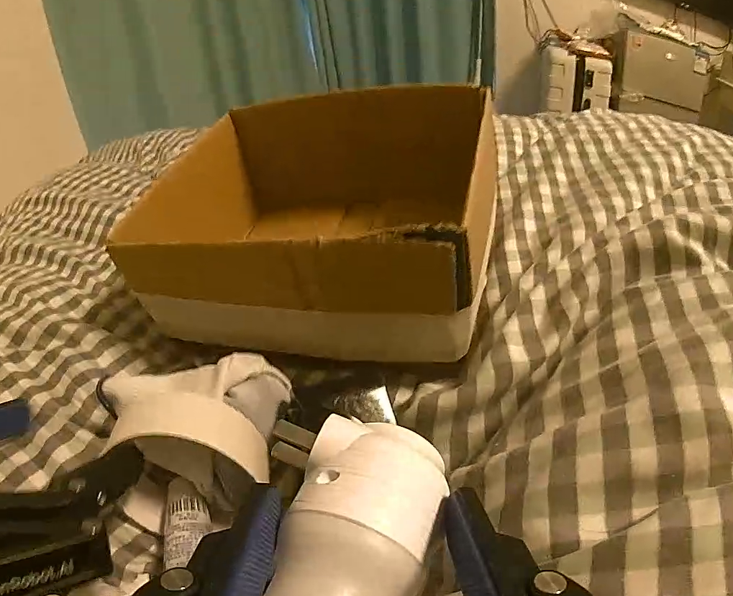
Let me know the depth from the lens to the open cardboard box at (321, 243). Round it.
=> 0.21 m
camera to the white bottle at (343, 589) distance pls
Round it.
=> 0.09 m
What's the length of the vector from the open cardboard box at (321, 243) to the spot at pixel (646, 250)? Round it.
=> 0.18 m
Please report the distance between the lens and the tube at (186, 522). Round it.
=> 0.18 m
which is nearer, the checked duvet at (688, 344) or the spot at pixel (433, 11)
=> the checked duvet at (688, 344)
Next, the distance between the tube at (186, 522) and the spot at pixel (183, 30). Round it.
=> 1.48 m
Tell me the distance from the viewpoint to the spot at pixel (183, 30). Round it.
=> 1.18 m
